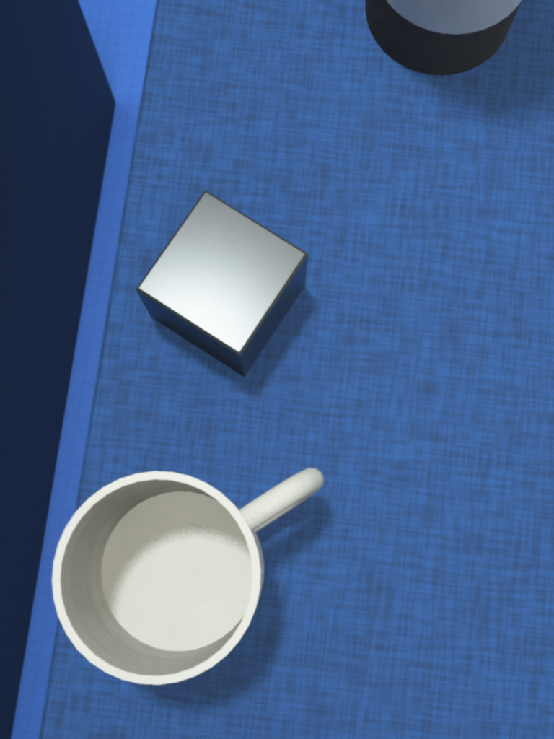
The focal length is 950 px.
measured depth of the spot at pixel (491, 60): 48.5 cm.
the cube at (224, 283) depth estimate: 40.8 cm.
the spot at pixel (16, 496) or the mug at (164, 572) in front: The mug at (164, 572).
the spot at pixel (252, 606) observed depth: 35.1 cm.
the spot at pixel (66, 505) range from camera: 137.9 cm.
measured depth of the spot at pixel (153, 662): 38.3 cm.
